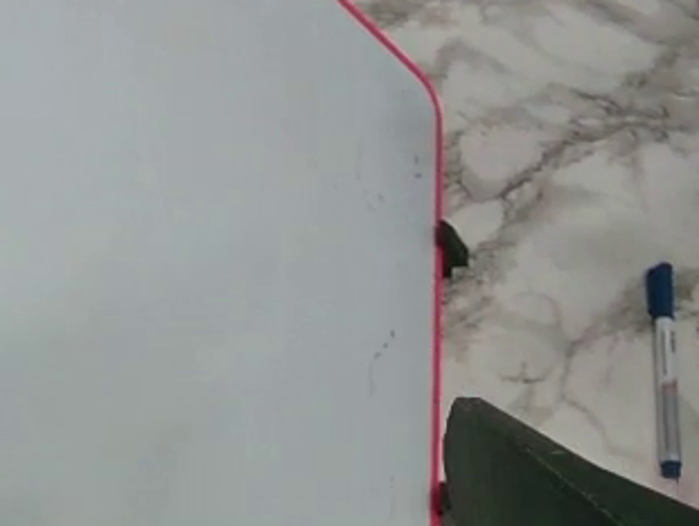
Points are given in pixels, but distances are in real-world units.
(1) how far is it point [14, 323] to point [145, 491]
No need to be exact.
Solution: It comes to 7cm.
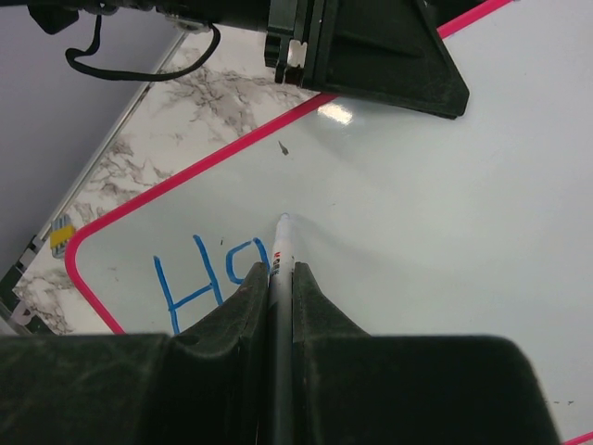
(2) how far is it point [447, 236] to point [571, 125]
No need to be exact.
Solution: It comes to 9cm.
